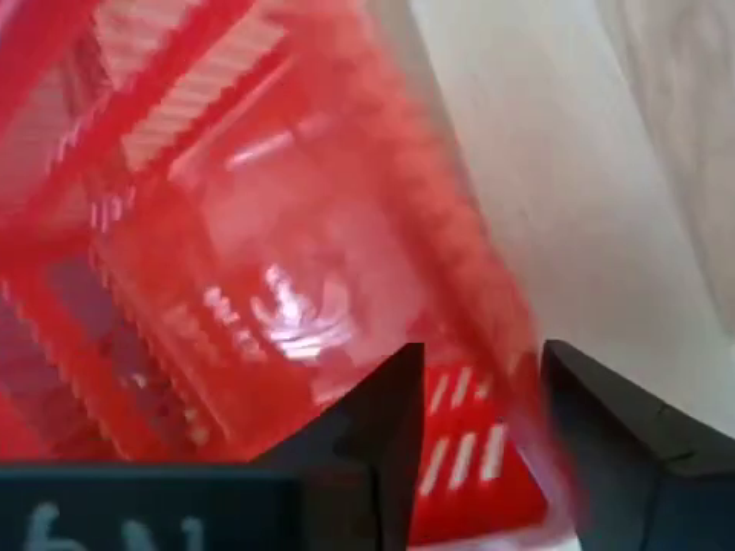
the orange basket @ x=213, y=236 offset left or right of the fingertips: Left by 3.3 in.
TCP approach distance the orange basket: 2.4 in.
